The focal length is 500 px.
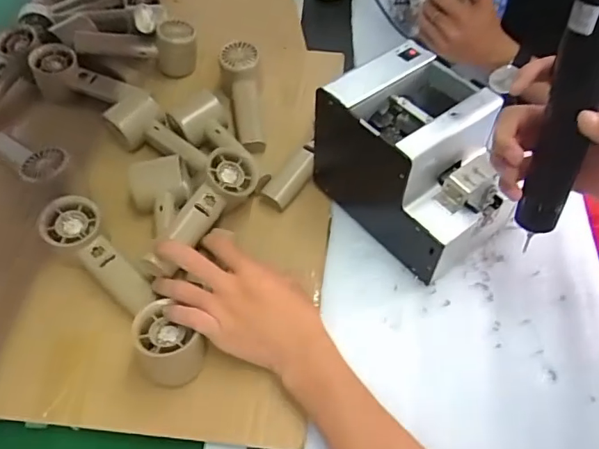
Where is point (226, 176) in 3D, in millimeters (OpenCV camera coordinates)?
(-79, -51, 539)

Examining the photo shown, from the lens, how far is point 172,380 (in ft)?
1.460

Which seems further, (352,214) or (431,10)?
(431,10)

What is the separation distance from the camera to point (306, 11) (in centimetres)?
89.2

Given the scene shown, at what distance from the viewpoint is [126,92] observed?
0.674m

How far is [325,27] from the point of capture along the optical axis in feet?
3.014

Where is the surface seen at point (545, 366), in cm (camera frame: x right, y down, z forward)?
(22.6, 13.1, 46.0)

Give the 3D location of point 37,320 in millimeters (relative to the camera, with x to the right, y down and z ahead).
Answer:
(-266, 98, 509)

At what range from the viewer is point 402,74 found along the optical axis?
1.622 feet

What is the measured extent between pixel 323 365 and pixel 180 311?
128 mm

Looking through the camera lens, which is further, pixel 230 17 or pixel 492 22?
pixel 230 17

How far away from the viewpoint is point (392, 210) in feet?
1.832

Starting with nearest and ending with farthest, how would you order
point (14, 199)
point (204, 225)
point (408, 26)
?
point (204, 225) → point (14, 199) → point (408, 26)

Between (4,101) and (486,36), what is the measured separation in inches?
26.20

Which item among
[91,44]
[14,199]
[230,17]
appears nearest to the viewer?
[14,199]

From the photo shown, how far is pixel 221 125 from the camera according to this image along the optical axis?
2.023ft

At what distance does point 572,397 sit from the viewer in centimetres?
44.6

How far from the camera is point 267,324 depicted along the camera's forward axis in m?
0.429

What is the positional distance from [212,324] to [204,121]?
275 millimetres

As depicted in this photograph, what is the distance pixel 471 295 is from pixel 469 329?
0.039 m

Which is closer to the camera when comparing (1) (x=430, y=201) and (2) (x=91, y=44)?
(1) (x=430, y=201)

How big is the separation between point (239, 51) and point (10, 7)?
1067 millimetres

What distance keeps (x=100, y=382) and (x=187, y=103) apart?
39.1 cm
